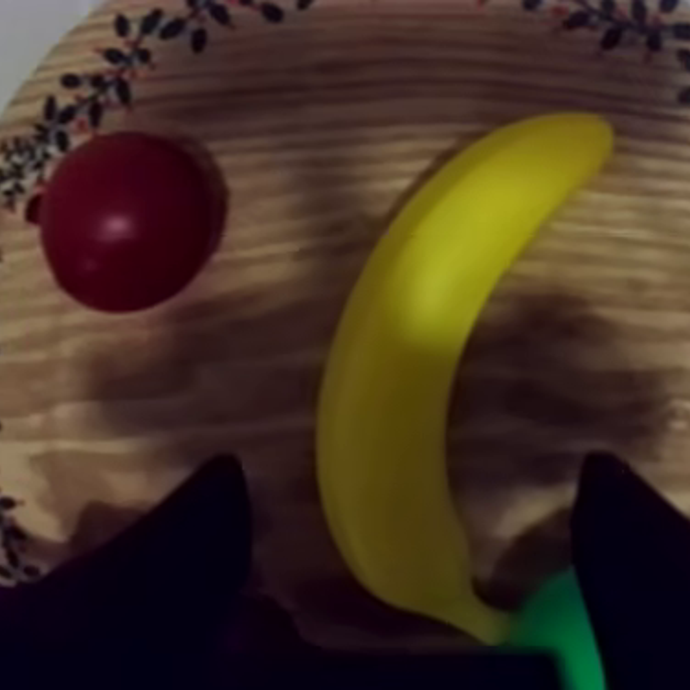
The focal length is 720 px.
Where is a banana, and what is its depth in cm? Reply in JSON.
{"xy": [408, 367], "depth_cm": 16.2}
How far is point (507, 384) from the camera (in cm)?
19.8
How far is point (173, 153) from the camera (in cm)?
16.4
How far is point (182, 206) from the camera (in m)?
0.166
